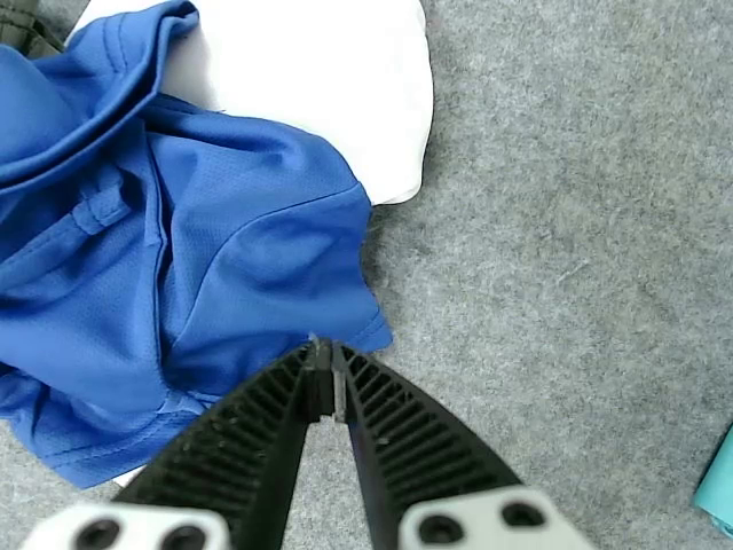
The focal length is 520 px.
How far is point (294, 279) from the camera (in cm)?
21.2
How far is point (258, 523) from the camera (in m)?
0.08
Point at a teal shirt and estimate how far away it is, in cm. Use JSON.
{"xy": [717, 486], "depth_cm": 27.0}
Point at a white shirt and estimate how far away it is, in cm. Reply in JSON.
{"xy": [320, 79], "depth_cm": 20.9}
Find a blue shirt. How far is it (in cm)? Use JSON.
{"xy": [172, 262], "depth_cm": 18.5}
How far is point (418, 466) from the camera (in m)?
0.09
